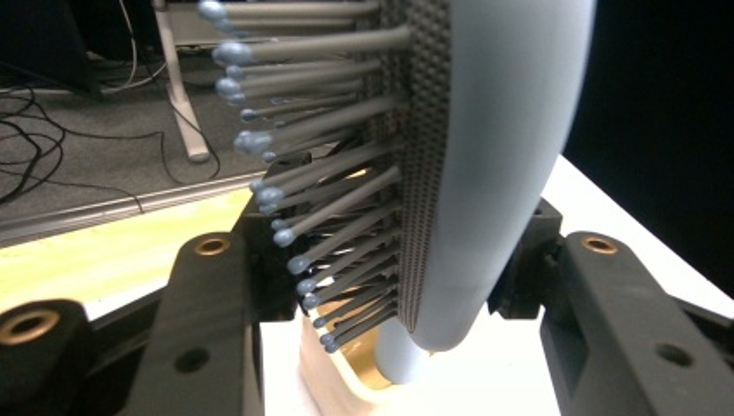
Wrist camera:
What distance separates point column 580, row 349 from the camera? 7.3 cm.
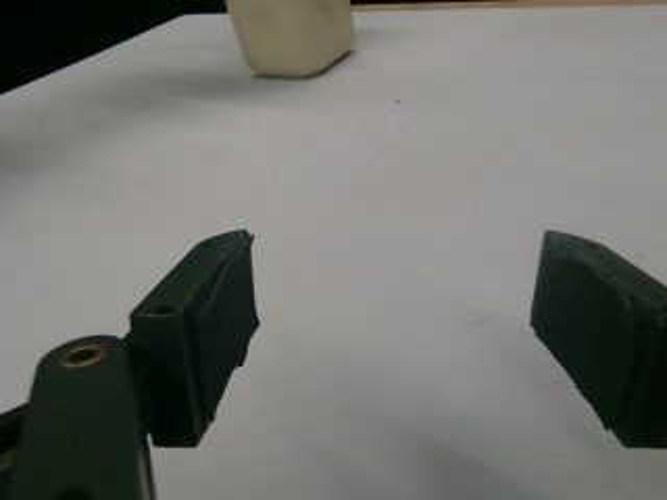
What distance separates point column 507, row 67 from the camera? 31.3 cm.
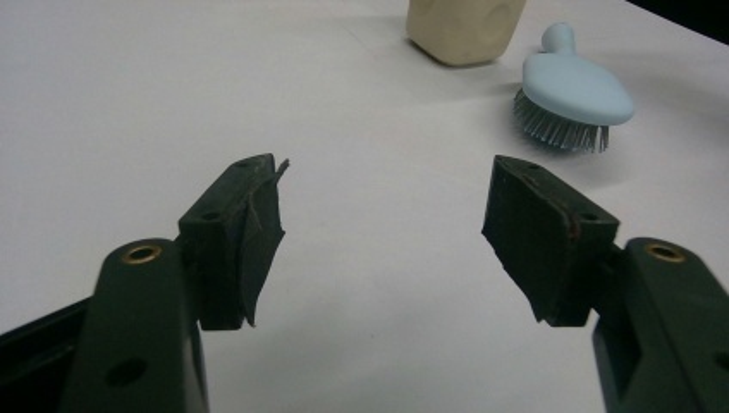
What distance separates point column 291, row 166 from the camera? 21.4 cm.
